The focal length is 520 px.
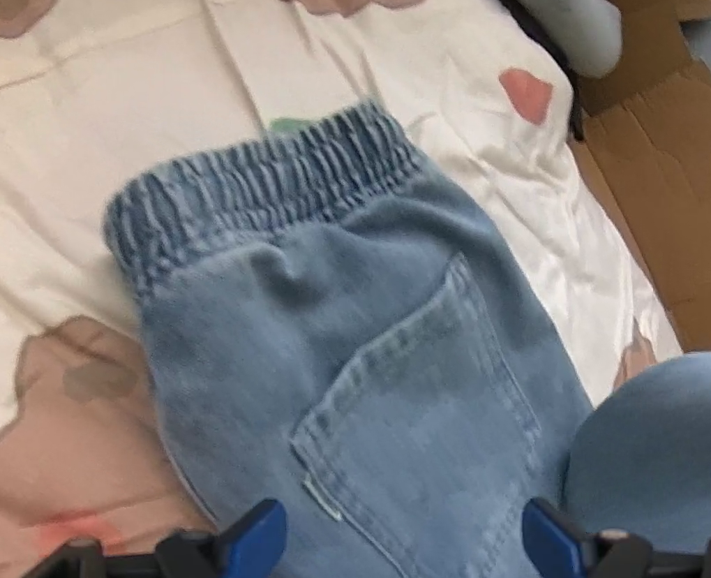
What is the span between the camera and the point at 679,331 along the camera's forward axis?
25.48 inches

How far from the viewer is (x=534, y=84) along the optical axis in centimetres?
42.7

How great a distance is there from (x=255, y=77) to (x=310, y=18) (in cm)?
8.7

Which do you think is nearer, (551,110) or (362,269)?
(362,269)

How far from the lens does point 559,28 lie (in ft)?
1.484

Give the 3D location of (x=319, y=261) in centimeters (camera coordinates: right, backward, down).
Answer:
(-1.5, -22.2, -1.2)

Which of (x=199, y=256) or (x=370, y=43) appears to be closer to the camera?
(x=199, y=256)

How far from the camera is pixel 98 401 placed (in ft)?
0.601

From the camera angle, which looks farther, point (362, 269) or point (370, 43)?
point (370, 43)

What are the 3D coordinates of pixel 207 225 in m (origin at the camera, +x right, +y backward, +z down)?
(-0.054, -0.181, -0.024)

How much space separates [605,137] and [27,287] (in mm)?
705

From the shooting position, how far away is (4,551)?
0.136 metres

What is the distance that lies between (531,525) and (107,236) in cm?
17.8

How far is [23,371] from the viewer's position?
169 millimetres

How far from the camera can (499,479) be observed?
0.897 ft

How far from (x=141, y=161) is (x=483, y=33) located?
12.55 inches

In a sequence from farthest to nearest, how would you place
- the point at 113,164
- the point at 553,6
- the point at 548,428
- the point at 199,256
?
the point at 553,6, the point at 548,428, the point at 113,164, the point at 199,256

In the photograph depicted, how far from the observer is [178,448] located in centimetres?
17.5

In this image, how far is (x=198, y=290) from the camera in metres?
0.171

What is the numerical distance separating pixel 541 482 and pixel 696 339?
1.652ft

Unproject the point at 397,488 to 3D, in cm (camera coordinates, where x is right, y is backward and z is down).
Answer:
(1.9, -22.9, 9.4)

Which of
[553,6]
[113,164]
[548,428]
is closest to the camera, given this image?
[113,164]

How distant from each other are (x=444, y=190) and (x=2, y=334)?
0.744ft
